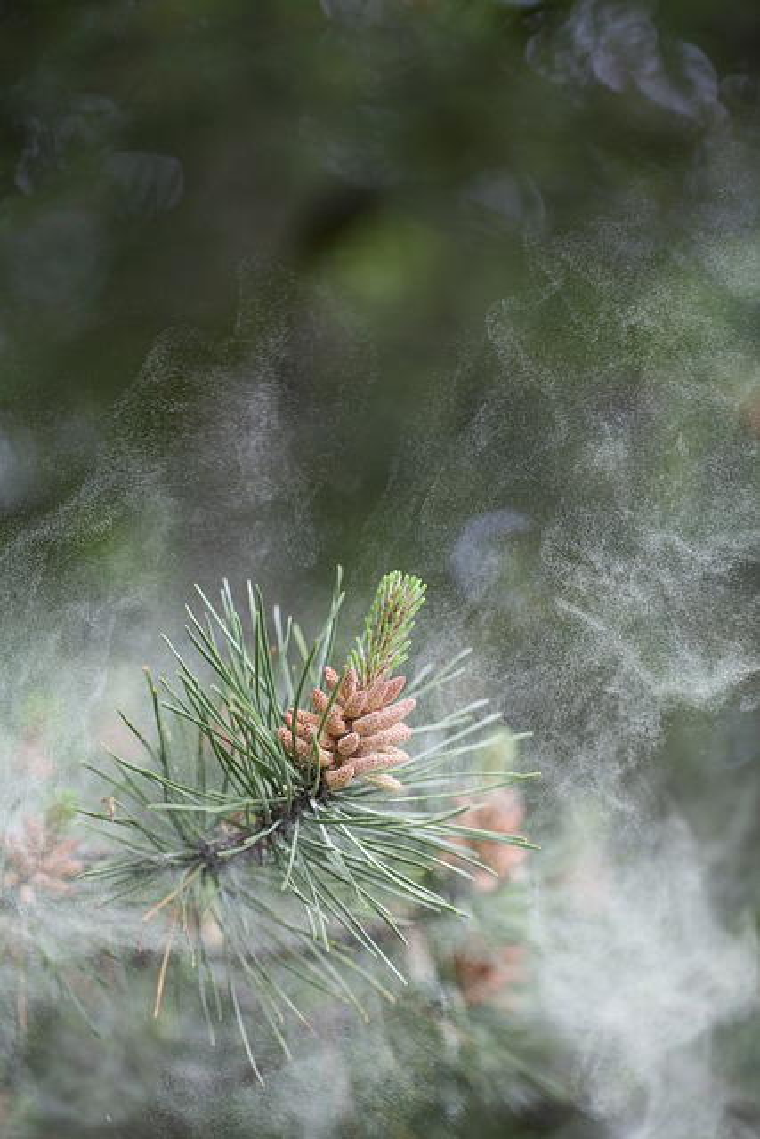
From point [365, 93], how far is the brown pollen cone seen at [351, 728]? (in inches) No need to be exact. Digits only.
11
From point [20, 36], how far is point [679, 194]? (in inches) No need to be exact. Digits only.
9
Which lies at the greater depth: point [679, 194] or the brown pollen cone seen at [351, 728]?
point [679, 194]
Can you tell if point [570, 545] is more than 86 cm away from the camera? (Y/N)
N
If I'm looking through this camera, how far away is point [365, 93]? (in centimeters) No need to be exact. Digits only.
64
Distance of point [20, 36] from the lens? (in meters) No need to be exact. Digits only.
0.64
